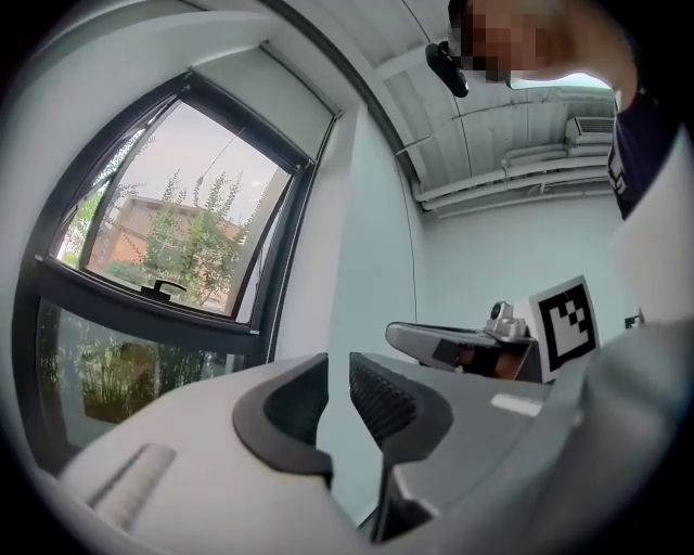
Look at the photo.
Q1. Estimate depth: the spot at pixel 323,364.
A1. 9.8 centimeters

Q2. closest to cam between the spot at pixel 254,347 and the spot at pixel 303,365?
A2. the spot at pixel 303,365

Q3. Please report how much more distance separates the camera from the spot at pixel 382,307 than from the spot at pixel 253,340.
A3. 13.0 centimeters

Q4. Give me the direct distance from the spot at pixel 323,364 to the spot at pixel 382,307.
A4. 53.1 centimeters

